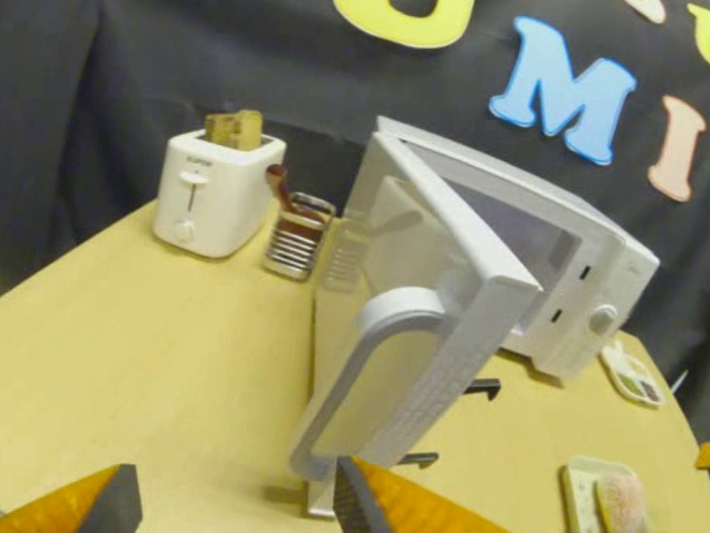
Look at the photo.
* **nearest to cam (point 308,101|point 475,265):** Point 475,265
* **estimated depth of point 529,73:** 0.886 metres
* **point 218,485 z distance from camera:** 0.280 metres
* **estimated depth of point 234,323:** 0.478 metres
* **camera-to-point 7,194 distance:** 0.638 metres
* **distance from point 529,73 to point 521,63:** 0.032 metres
